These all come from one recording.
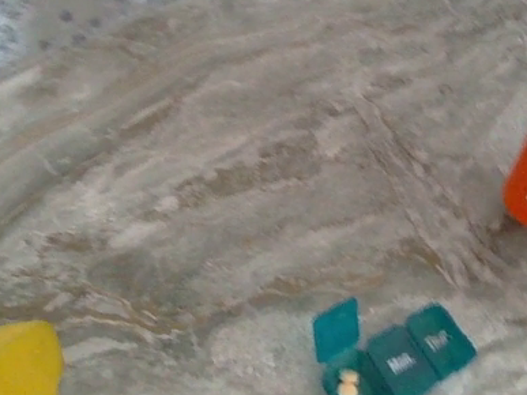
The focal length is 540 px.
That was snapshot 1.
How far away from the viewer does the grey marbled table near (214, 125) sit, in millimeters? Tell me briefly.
The camera is 441 millimetres from the grey marbled table near (214, 125).
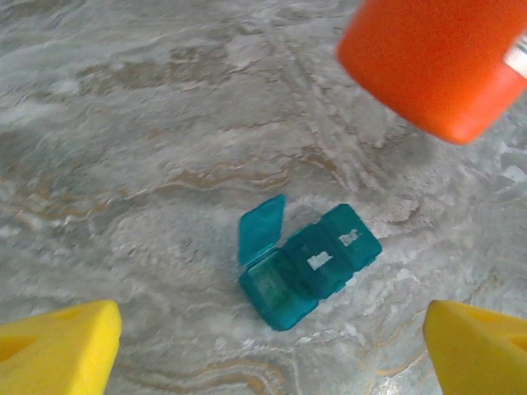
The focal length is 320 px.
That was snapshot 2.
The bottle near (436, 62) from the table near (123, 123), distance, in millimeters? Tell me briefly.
Best guess: 194 millimetres.
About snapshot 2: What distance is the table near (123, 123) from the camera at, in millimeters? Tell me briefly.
About 214 millimetres.
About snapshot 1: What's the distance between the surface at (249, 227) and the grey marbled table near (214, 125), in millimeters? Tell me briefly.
103 millimetres
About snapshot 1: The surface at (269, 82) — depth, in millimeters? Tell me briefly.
Maybe 471 millimetres.
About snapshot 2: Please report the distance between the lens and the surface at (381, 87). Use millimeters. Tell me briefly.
The surface at (381, 87) sits about 87 millimetres away.
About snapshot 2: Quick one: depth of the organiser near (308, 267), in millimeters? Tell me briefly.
The organiser near (308, 267) sits about 182 millimetres away.
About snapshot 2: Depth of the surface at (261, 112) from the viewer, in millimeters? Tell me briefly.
Somewhere near 256 millimetres.
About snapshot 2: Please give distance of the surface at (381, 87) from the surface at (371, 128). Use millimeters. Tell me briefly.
About 213 millimetres.
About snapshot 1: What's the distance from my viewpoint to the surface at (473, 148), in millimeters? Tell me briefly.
It's 431 millimetres away.
